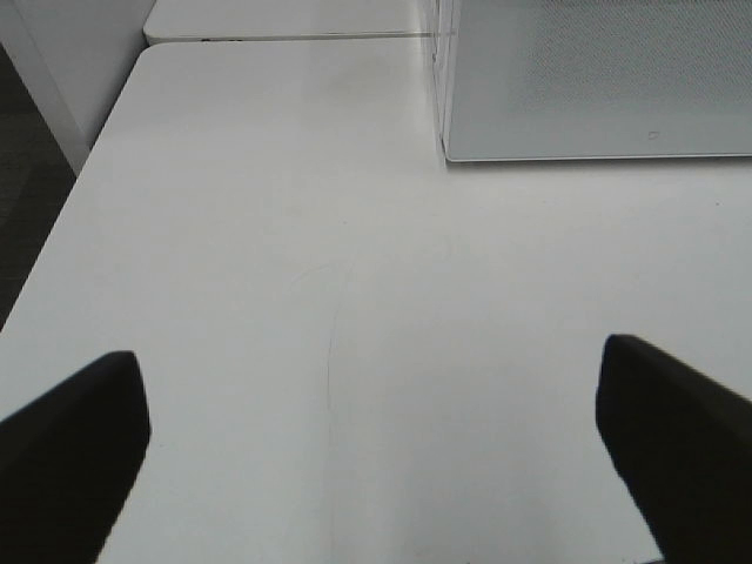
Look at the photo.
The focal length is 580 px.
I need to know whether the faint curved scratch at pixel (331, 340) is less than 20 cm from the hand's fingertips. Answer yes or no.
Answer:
No
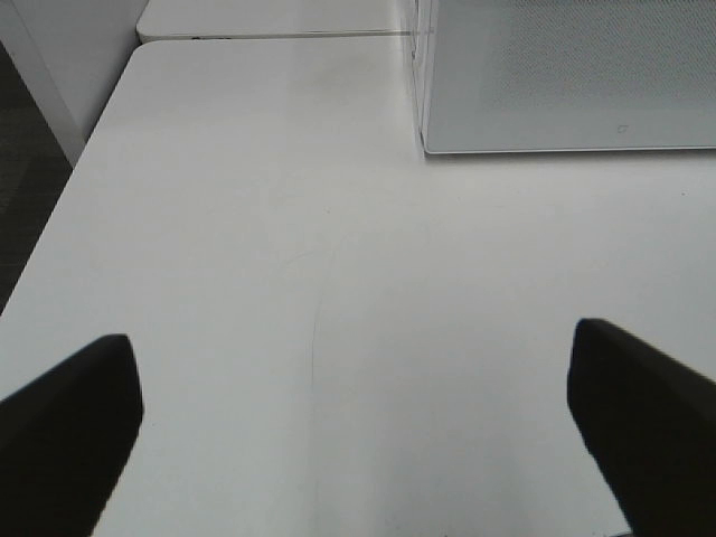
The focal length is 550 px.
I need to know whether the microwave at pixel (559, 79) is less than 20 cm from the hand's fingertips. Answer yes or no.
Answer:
No
